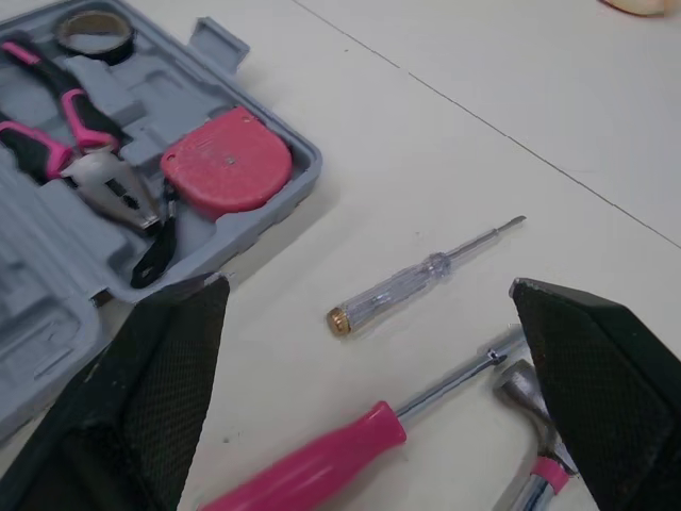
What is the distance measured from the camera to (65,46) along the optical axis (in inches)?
9.40

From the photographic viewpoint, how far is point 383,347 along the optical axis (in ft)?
0.625

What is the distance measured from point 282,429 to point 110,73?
0.715ft

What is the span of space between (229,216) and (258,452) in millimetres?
101

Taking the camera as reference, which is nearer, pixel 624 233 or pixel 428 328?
pixel 428 328

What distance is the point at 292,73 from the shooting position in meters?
0.272

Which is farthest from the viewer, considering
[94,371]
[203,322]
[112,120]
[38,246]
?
[112,120]

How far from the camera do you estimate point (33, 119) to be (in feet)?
0.713

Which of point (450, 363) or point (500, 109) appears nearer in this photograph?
point (450, 363)

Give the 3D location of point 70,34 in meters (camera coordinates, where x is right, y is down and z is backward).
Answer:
(-0.162, -0.135, -0.248)

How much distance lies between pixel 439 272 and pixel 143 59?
21.8 centimetres

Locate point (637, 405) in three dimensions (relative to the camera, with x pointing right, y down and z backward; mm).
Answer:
(44, 22, -61)

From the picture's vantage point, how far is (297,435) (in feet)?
0.549

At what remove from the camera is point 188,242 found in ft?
0.635

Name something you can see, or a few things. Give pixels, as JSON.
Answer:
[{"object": "slim clear tester", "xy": [410, 282]}]

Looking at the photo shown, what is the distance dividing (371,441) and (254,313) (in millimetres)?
75

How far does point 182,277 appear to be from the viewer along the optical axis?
0.173 m

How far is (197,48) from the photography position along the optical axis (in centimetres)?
24.1
